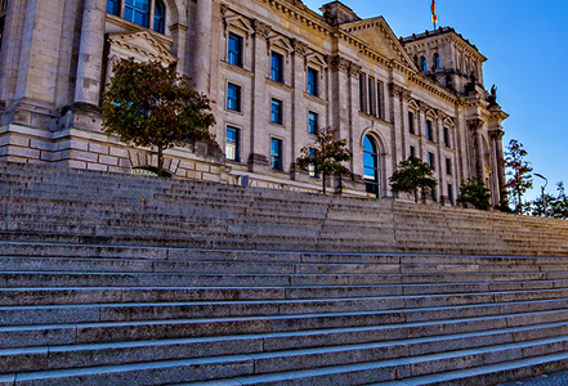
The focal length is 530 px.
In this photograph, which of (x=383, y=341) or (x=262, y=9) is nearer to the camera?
(x=383, y=341)

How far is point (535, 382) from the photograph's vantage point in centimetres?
666

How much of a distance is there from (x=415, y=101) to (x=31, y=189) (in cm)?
4040

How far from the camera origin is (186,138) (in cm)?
2114

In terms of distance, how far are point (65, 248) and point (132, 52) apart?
1986cm

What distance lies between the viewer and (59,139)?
23.2m

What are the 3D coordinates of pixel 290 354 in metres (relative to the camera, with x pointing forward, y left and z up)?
(6.54, -0.14, -1.80)

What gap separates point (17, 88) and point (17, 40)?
2444 mm

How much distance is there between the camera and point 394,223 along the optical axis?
1538 centimetres

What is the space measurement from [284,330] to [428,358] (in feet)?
6.10

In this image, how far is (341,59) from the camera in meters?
39.9

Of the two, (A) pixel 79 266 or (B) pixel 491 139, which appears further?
(B) pixel 491 139

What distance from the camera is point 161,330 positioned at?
21.8ft

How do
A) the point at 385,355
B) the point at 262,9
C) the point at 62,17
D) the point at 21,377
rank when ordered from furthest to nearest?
the point at 262,9, the point at 62,17, the point at 385,355, the point at 21,377

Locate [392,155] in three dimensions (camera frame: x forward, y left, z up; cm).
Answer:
(4387, -920, 324)

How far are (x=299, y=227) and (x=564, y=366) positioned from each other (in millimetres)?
6640

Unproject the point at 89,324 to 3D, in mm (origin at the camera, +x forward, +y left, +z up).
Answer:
(6315, 1974, -1324)

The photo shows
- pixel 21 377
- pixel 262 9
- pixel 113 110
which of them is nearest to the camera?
pixel 21 377

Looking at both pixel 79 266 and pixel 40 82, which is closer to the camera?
pixel 79 266

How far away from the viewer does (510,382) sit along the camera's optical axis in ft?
22.1

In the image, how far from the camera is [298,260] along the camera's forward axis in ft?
33.2

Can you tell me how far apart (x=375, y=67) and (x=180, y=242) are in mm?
36698

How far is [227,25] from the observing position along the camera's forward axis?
32918 millimetres
